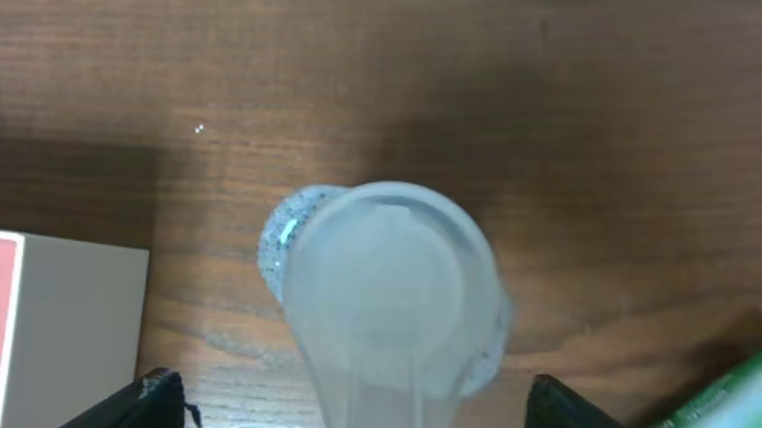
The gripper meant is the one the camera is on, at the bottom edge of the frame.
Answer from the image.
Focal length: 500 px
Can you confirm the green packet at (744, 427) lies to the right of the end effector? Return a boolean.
true
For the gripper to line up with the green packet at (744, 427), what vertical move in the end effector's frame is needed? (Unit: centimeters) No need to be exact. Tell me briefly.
A correction of 8 cm down.
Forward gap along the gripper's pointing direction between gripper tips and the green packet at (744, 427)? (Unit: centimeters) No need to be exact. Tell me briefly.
Something like 8 cm.
